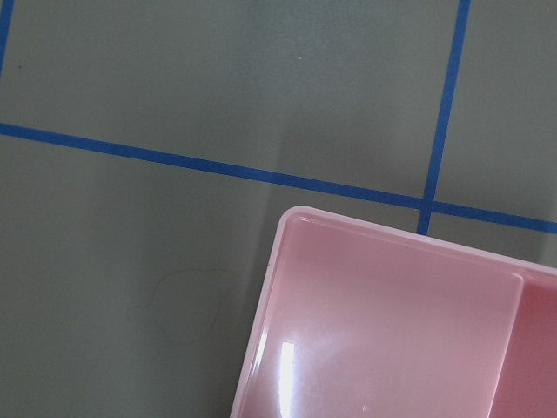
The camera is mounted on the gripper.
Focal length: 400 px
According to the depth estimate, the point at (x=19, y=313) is 36.4 centimeters from the camera.
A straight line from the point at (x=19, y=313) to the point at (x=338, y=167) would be 31.9 centimeters long.
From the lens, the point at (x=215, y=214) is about 36.5 centimeters away.
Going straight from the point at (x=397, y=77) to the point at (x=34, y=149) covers 33.4 centimeters.
